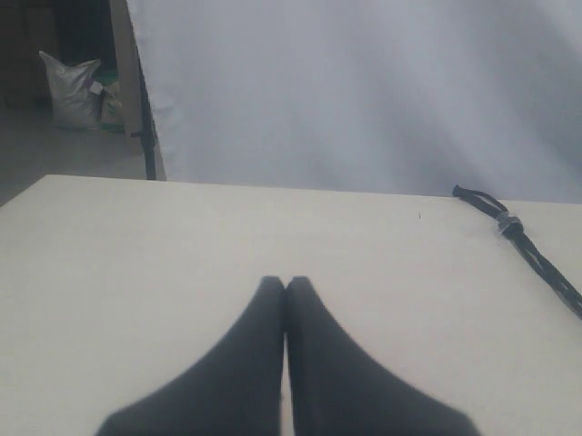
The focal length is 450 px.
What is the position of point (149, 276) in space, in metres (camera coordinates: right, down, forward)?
(-0.159, 0.090, 0.512)

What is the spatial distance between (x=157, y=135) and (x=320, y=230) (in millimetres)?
366

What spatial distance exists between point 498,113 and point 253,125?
419 millimetres

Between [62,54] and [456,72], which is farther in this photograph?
[62,54]

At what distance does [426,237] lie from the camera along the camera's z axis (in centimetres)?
60.5

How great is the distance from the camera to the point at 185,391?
2.51 inches

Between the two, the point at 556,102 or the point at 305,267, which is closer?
the point at 305,267

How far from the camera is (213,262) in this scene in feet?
1.770

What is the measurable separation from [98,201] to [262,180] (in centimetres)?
27.8

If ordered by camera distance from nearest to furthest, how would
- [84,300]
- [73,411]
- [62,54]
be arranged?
[73,411]
[84,300]
[62,54]

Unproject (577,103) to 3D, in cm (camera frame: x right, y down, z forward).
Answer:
(48.0, -15.8, 75.2)

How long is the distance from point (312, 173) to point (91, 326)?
477mm

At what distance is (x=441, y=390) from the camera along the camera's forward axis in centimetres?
36.7

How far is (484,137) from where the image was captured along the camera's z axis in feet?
2.569

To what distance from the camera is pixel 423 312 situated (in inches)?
18.16

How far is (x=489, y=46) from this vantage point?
72.5cm

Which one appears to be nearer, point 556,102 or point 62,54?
point 556,102

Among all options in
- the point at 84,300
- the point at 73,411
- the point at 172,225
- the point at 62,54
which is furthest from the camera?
the point at 62,54

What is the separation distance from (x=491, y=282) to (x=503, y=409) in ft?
0.616

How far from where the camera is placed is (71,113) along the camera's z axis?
2965mm

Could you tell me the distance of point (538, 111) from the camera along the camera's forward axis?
76.2cm

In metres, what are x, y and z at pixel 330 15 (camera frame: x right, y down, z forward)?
(0.065, -0.288, 0.712)

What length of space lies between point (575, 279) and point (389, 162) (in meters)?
0.357
